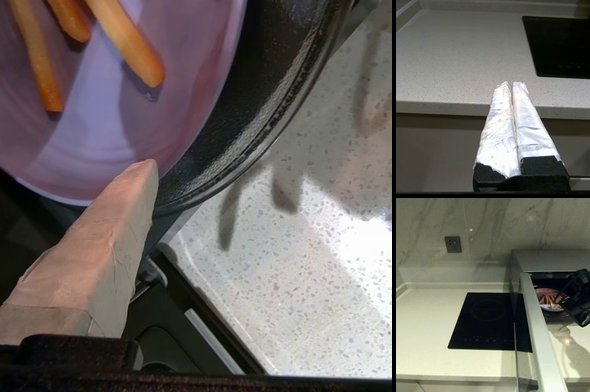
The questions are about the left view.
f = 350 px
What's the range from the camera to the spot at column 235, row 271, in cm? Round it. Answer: Its depth is about 26 cm.
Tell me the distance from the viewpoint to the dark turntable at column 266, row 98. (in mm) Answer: It's about 127 mm away.
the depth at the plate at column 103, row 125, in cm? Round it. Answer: It's about 18 cm away.
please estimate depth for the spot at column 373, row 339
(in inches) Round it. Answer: The spot at column 373, row 339 sits about 8 in away.
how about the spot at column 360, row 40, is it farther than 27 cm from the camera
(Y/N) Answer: N
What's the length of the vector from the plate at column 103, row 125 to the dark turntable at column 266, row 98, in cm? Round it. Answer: Roughly 9 cm.
